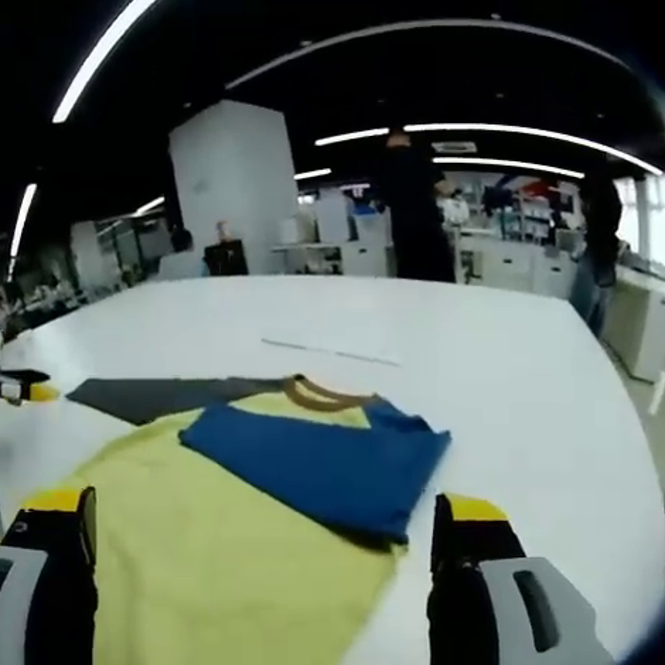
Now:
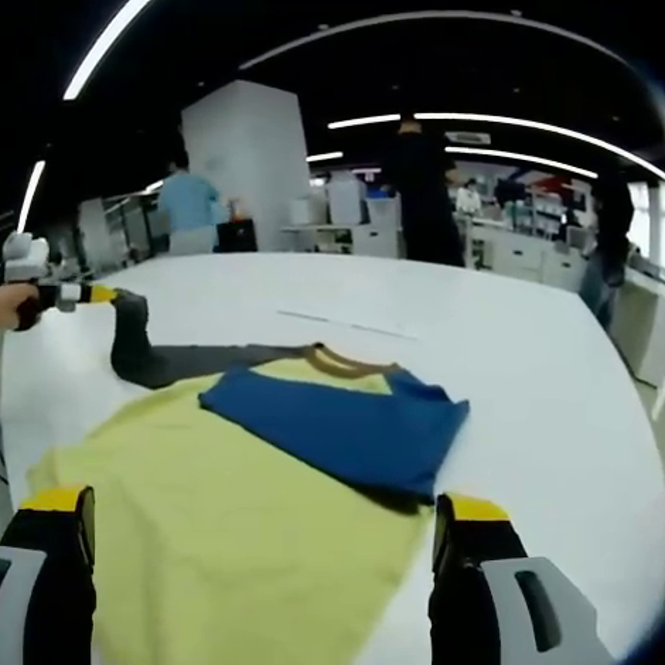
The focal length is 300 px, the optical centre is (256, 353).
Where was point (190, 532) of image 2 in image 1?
[168, 569]
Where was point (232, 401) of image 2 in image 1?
[211, 437]
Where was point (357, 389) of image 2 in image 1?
[335, 423]
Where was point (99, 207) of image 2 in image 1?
[92, 229]
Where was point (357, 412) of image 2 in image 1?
[334, 448]
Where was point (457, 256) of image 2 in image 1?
[447, 270]
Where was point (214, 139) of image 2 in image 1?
[201, 160]
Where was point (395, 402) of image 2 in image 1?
[373, 436]
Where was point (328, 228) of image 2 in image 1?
[317, 246]
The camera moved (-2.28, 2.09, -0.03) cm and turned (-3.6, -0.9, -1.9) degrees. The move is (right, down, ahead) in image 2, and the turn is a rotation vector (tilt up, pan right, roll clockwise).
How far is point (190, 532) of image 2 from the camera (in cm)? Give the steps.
In image 1: (168, 569)
Lens distortion: too large to triangulate
Estimated depth ≈ 20.9 cm
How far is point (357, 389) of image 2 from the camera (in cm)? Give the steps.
In image 1: (335, 423)
Lens distortion: small
With the camera's turn undone = (335, 423) rotated by (3.6, 0.9, 1.9) degrees = (337, 406)
Shift in x = 337 - 357 = -20 px
Pixels from centre = 337 - 256 = 81 px
Depth = (focal length * move right - pixels from centre * move ahead) / shift = (300 * (-2.28) - 81 * (-0.03)) / (-20) = (-684 - (-2.43)) / (-20) = -681.57 / (-20) = 34.1 cm
